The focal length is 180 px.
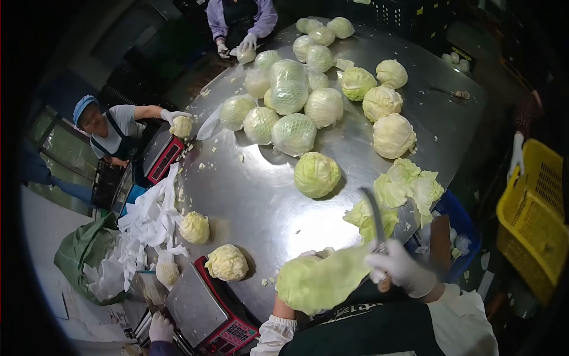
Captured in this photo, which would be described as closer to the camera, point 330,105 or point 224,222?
point 330,105

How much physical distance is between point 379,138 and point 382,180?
118 millimetres

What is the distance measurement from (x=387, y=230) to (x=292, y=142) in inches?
13.96

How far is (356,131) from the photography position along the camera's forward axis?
58.0 centimetres

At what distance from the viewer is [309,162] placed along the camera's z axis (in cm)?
45.1

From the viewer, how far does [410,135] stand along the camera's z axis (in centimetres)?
43.1

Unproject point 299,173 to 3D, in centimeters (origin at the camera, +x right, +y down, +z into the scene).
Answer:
(-0.9, -2.3, 45.7)

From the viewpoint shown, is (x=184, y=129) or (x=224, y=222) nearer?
(x=224, y=222)

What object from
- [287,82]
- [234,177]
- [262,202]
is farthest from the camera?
[234,177]

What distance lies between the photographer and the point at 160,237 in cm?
66.6

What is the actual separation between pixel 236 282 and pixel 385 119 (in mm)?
698

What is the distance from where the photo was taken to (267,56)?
703mm

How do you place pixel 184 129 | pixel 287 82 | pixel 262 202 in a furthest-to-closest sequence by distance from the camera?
pixel 184 129
pixel 262 202
pixel 287 82

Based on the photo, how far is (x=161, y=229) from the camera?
2.258ft

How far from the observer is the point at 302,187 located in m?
0.456

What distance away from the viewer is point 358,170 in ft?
1.724

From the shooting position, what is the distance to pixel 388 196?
46.8 centimetres

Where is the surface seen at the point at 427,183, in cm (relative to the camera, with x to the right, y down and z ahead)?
(35.4, 0.2, 43.3)

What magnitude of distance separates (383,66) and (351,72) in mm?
151

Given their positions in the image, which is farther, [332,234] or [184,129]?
[184,129]

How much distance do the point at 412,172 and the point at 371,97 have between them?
0.836ft

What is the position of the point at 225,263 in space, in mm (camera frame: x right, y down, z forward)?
(-221, 231, 450)

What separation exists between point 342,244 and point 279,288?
8.26 inches
